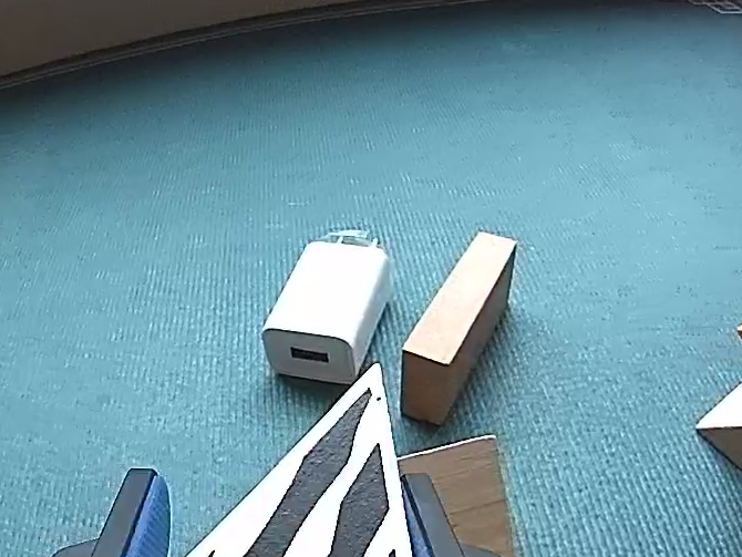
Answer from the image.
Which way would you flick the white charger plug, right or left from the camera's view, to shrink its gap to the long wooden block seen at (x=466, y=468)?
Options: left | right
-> right
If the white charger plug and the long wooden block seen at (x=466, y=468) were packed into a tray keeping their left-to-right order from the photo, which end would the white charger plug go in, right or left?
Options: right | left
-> left
